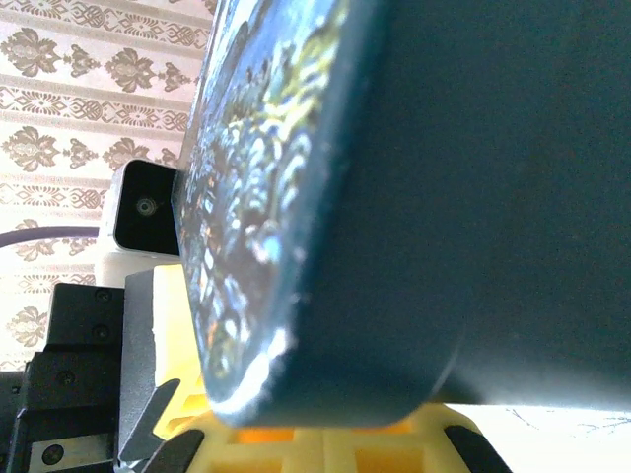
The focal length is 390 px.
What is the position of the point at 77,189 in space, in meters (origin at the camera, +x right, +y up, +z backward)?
(-0.387, 0.075, -0.613)

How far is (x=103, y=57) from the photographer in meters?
0.601

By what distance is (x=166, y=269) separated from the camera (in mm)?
114

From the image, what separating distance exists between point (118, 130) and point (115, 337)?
1.904 feet

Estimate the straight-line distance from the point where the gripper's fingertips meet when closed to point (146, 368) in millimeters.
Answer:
50

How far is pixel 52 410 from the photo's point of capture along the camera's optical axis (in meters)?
0.126

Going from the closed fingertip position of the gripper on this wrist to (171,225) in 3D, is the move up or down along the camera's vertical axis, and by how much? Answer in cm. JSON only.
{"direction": "up", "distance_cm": 4.1}

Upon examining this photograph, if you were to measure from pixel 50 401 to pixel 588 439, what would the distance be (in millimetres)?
159

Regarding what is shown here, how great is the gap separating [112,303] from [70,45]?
2.024 ft

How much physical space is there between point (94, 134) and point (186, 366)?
0.638 metres

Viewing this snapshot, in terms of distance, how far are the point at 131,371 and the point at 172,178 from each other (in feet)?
0.297

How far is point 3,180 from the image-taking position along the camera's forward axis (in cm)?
57.5

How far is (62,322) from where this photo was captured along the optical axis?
13.6 cm

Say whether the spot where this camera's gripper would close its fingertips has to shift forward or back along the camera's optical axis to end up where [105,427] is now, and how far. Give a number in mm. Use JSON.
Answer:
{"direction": "forward", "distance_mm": 42}

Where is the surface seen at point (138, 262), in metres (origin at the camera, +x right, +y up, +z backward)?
(-0.080, -0.012, -0.171)

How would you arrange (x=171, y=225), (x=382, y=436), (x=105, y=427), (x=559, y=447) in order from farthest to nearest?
(x=171, y=225)
(x=105, y=427)
(x=559, y=447)
(x=382, y=436)

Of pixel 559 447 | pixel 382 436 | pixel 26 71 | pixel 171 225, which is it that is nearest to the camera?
pixel 382 436

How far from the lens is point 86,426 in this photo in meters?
0.132

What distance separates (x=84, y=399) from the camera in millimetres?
130

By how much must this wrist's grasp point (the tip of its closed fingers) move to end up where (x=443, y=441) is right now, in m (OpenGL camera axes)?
(0.018, 0.004, 0.034)

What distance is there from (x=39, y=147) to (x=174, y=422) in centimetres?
64.7

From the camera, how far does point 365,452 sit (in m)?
0.058

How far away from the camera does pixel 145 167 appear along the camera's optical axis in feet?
0.556

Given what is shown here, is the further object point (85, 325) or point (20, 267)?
point (20, 267)

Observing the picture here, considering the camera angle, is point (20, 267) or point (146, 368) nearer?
point (146, 368)

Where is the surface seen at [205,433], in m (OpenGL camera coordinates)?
(-0.019, -0.033, -0.063)

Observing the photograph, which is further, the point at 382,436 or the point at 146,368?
the point at 146,368
